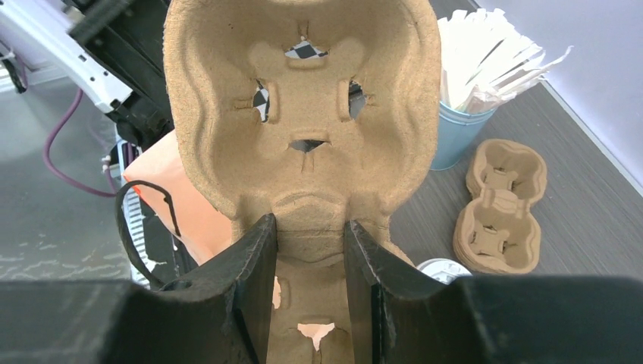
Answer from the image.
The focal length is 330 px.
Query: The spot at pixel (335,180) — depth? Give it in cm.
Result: 14.5 cm
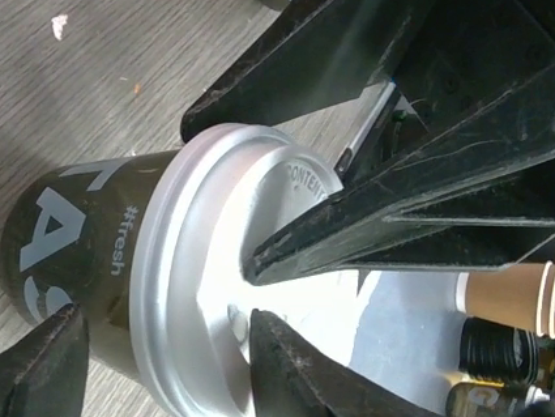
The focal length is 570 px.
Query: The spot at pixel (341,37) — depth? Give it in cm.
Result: 16.4 cm
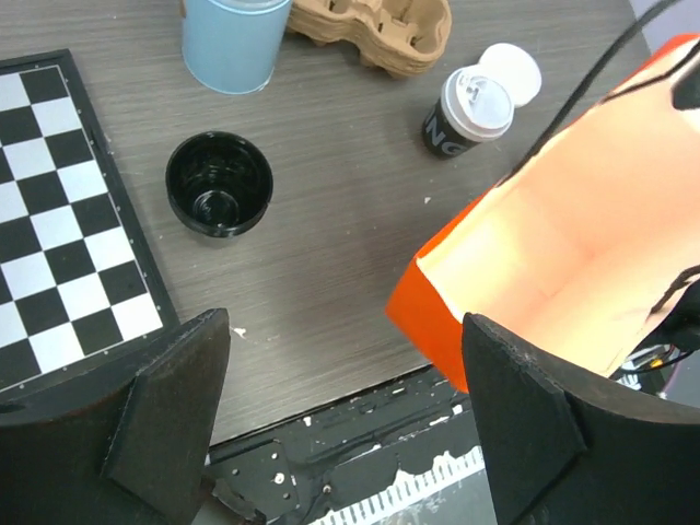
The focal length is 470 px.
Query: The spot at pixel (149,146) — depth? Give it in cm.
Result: 50.5 cm
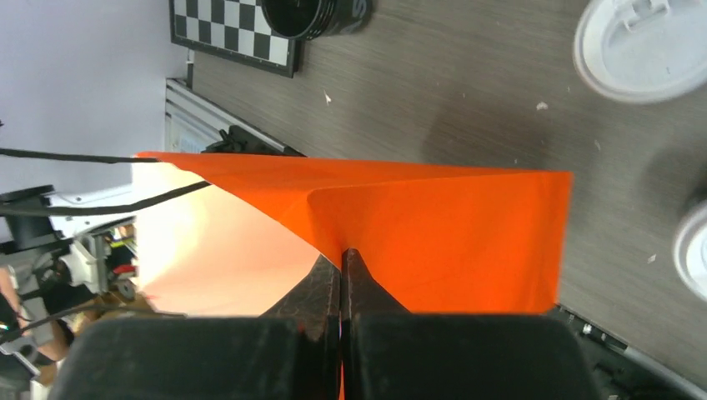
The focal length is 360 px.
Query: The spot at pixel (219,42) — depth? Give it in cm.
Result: 59.1 cm
